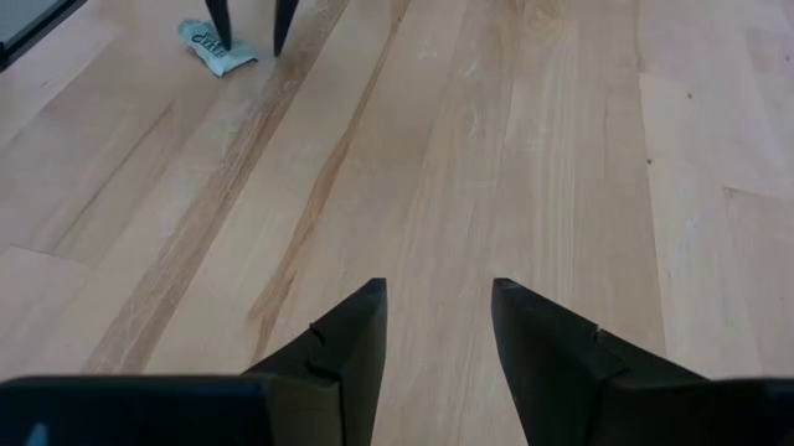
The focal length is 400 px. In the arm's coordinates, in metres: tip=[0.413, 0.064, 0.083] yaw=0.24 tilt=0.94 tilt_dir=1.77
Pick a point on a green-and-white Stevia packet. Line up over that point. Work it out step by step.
Green-and-white Stevia packet: pixel (200, 37)
Spot straight below the gripper: (411, 371)
Gap right in the picture ≈ -0.149 m
Gap up in the picture ≈ 0.221 m
Picture right, in the arm's axes = (cos(yaw), sin(yaw)) = (cos(0.24), sin(0.24)) = (0.971, 0.238)
Picture up, in the arm's axes = (-sin(yaw), cos(yaw)) = (-0.238, 0.971)
Move = gap right × picture right + gap up × picture up = -0.149 × (0.971, 0.238) + 0.221 × (-0.238, 0.971) = (-0.197, 0.179) m
Target = tip + move = (0.413, 0.064) + (-0.197, 0.179) = (0.216, 0.243) m
Length of the move = √((-0.197)² + 0.179²) = 0.266 m
Lined up before the move (within 0.02 m)? 0.266 ≥ 0.02, so no
